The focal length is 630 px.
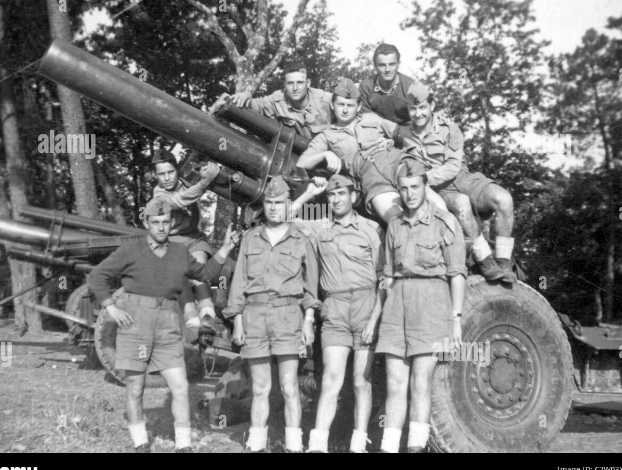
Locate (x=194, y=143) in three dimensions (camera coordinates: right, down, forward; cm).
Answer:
(-87, -69, 469)

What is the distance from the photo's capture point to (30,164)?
1692cm

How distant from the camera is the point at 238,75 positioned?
12.2 meters

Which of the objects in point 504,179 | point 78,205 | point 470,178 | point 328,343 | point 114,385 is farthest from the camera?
point 504,179

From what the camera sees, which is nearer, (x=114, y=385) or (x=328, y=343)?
(x=328, y=343)

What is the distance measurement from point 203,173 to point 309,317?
1.46 meters

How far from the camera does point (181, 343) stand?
4.20 meters

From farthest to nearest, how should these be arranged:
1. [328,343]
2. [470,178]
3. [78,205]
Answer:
[78,205]
[470,178]
[328,343]

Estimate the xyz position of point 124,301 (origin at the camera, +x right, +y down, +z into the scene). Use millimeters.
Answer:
(-1239, 444, 4135)

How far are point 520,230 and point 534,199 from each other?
929 mm

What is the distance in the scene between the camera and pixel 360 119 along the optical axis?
4.92 m

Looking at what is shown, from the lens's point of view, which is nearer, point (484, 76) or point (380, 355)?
point (380, 355)

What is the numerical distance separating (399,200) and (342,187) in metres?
0.46

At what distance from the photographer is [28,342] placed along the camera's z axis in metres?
10.7

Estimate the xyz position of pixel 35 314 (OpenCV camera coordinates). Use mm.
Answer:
(-5421, 1569, 12256)

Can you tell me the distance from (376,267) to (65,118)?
23.2ft

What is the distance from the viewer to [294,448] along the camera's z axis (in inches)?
150

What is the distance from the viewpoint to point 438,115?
476 cm

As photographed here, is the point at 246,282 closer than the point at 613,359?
Yes

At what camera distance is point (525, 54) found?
46.1 ft

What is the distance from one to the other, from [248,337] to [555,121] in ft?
34.6

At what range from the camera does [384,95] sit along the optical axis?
17.7 feet

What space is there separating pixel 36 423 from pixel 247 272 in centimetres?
218
